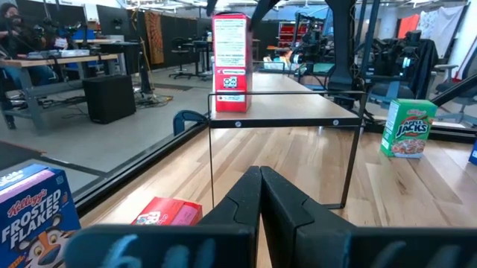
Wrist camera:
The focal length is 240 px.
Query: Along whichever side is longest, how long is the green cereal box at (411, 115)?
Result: 12.6 centimeters.
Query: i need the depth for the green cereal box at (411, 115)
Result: 50.4 centimeters.
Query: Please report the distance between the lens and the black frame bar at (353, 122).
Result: 31.6 centimeters.
